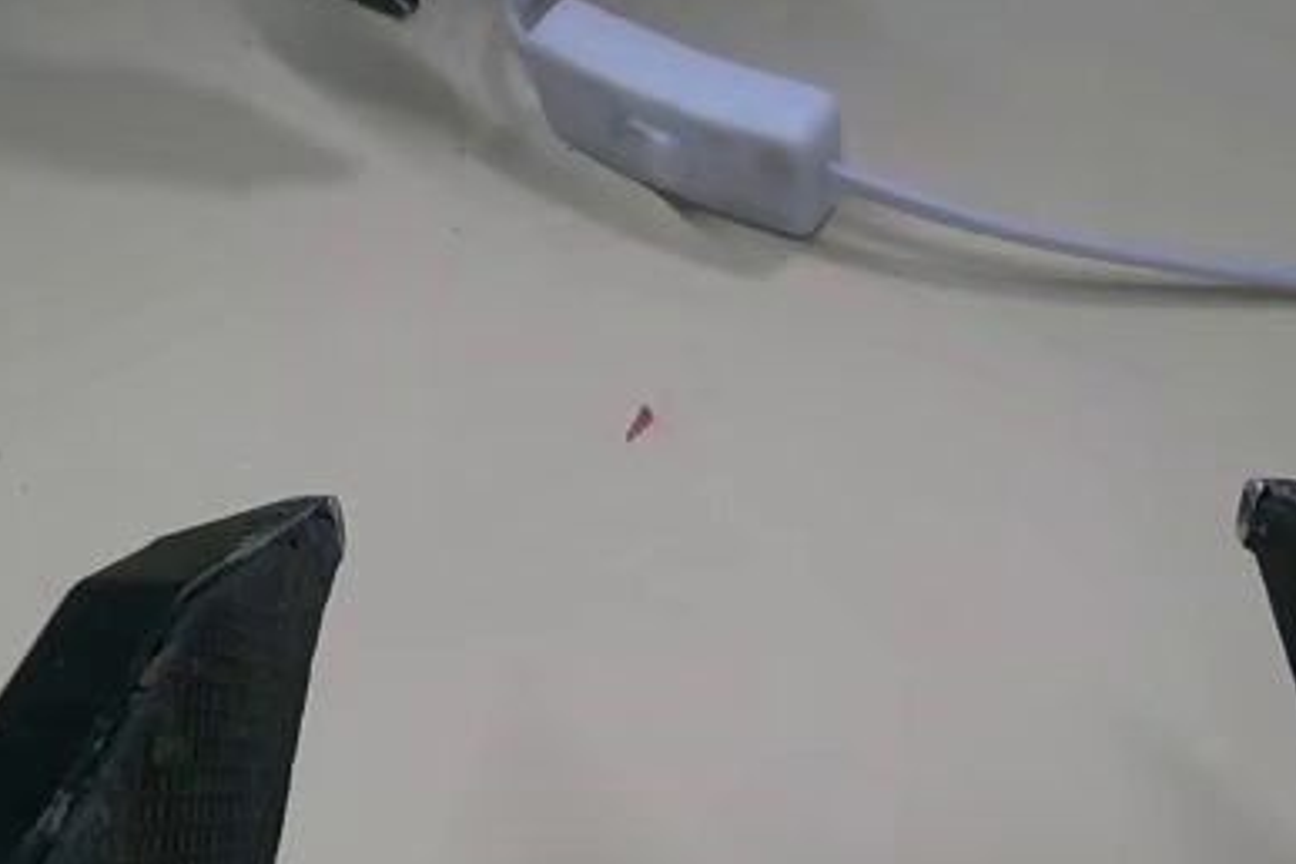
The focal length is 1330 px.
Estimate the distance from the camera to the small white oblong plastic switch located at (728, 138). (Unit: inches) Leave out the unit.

8.6

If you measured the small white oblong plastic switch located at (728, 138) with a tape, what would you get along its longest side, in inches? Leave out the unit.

2.3

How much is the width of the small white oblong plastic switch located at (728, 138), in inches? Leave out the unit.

1.0

